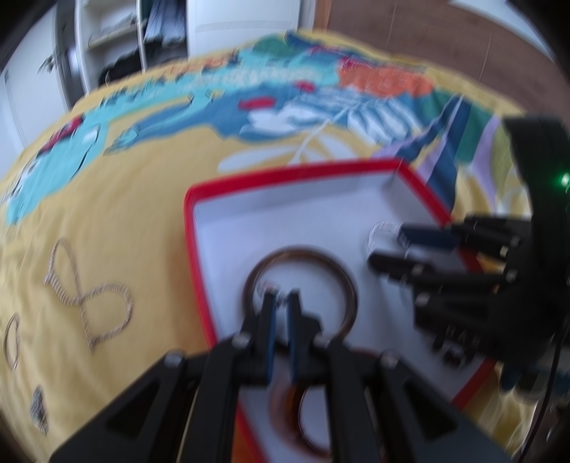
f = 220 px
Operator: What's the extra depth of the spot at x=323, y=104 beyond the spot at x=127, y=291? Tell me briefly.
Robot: 177 millimeters farther.
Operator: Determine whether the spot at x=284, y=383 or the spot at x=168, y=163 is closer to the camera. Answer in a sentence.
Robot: The spot at x=284, y=383 is closer to the camera.
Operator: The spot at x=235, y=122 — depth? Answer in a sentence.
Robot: It's 256 millimeters away.
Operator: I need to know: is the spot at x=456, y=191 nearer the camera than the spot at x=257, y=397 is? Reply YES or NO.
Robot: NO
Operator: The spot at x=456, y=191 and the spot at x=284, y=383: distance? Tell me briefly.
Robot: ~269 millimeters
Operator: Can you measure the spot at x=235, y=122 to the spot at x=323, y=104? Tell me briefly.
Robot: Straight line: 154 millimeters.
